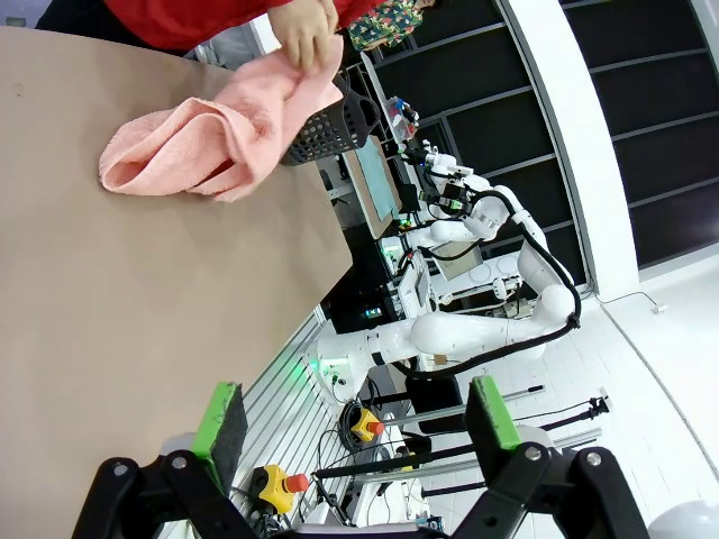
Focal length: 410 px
What is the direct line distance between pixel (501, 151) and pixel (142, 122) (cm)? Just the number.

412

From this vantage point, how far off is pixel (467, 79) (cm)? Just the number.

388

How far back from the lens is pixel (540, 118) (cm)? Just the number.

375

So how far away from us is pixel (263, 472) in this picture (cm)? Just the number.

73

What is the distance between the camera and pixel (501, 151) (cm)? Just the number.

402

